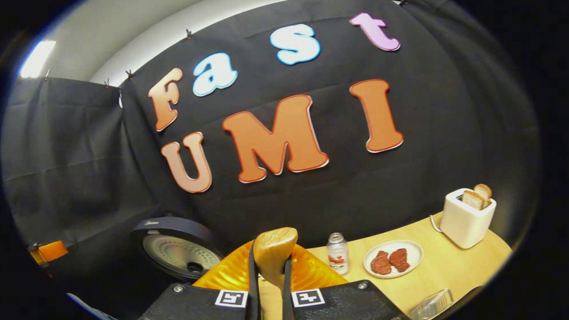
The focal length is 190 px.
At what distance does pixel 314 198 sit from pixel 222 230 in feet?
1.60

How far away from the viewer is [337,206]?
649mm

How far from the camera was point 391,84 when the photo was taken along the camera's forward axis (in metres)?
0.55

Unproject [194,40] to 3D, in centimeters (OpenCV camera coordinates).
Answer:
(-44.6, -70.7, 66.4)

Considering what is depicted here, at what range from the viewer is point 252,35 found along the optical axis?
0.62 meters

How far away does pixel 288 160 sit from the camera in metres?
0.67

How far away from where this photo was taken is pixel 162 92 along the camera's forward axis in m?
0.73

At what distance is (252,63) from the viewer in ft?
2.10

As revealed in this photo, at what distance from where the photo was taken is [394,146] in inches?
22.78

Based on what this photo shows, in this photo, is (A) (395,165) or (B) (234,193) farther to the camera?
(B) (234,193)

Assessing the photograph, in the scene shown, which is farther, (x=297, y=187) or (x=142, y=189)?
(x=142, y=189)

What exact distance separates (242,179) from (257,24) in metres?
0.80

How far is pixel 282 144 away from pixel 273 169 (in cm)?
11.2

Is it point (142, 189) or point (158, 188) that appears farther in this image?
point (142, 189)

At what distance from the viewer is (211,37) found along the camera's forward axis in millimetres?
650

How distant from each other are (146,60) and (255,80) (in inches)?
30.78

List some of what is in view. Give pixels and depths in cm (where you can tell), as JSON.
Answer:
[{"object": "small bottle", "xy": [337, 254], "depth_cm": 42.2}, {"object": "raised lid", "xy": [177, 247]}, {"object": "wooden spoon", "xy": [274, 250], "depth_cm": 10.1}, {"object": "white toaster", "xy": [465, 217]}, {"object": "plate", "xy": [414, 252]}]

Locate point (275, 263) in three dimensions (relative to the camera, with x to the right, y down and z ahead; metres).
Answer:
(-0.005, 0.077, 0.102)
